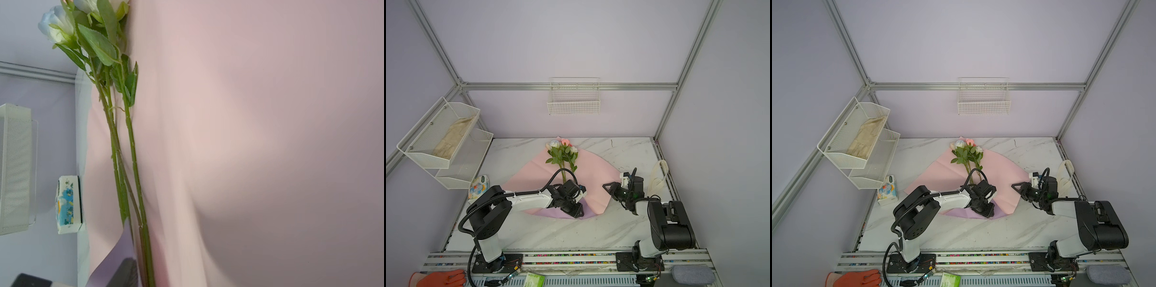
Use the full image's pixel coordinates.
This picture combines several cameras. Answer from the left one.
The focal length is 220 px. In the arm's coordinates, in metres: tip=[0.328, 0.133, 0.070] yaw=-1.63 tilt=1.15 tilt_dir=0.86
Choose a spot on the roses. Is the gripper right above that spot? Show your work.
Roses: at (98, 2)
Where the gripper would land: (258, 246)
Offset right in the image ≈ -0.159 m
Offset up in the image ≈ 0.219 m
Image right, in the arm's axes = (cos(yaw), sin(yaw)) = (cos(-1.63), sin(-1.63)) = (-0.059, -0.998)
Image up, in the arm's axes = (-sin(yaw), cos(yaw)) = (0.998, -0.059)
Move = offset right × image right + offset up × image up = -0.159 × (-0.059, -0.998) + 0.219 × (0.998, -0.059) = (0.228, 0.146) m
New position = tip + move = (0.328, 0.133) + (0.228, 0.146) = (0.556, 0.279) m
Distance to move = √(0.228² + 0.146²) = 0.271 m
Lined up (within 0.02 m)? 0.271 ≥ 0.02, so no
